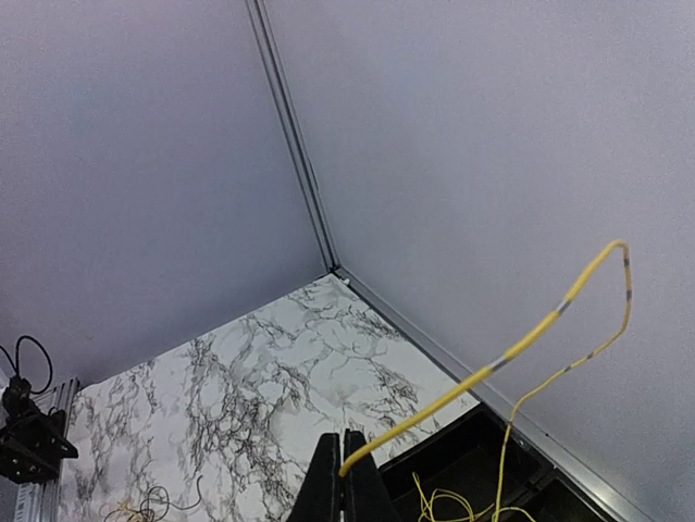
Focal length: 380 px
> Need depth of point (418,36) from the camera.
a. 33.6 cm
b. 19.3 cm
a
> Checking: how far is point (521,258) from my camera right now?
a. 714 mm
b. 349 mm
b
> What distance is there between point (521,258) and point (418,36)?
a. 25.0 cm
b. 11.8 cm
a
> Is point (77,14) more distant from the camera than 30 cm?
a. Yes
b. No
a
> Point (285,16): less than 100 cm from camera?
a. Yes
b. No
a
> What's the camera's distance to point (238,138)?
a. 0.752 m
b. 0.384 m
a
